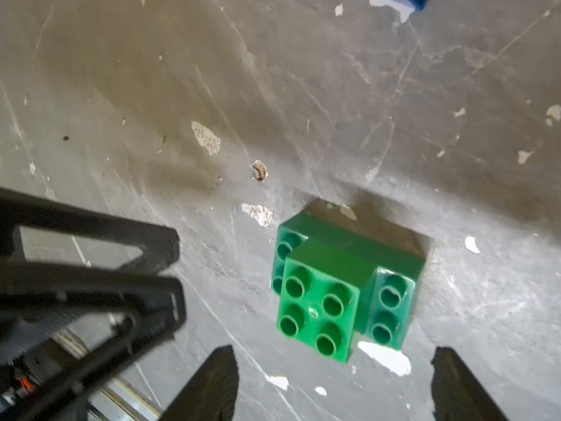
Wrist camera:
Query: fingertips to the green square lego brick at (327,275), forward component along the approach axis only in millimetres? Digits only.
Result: 40
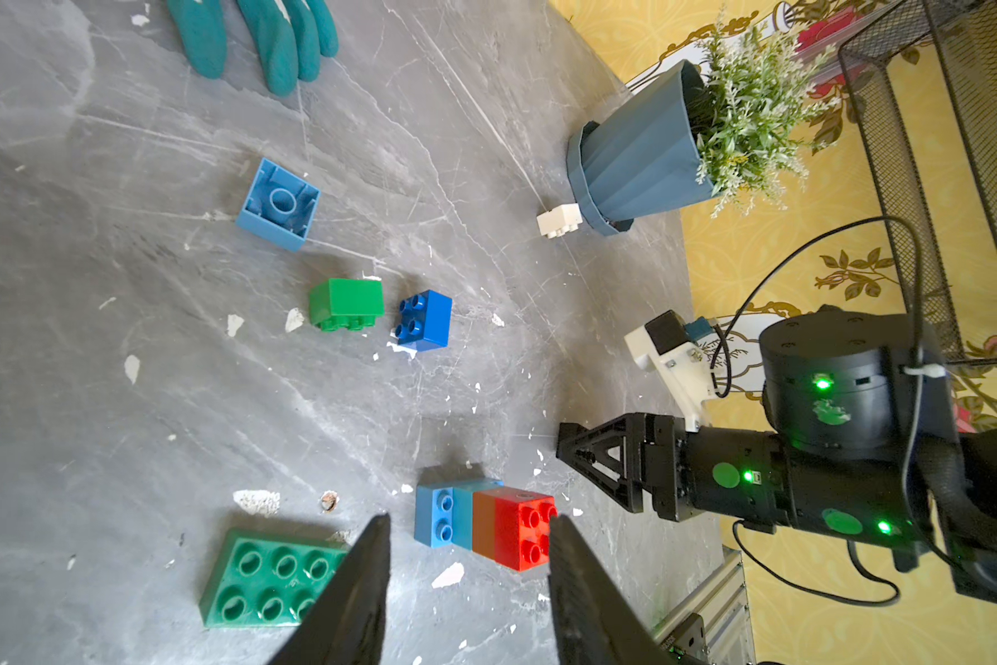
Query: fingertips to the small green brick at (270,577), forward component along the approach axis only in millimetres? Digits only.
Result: 41
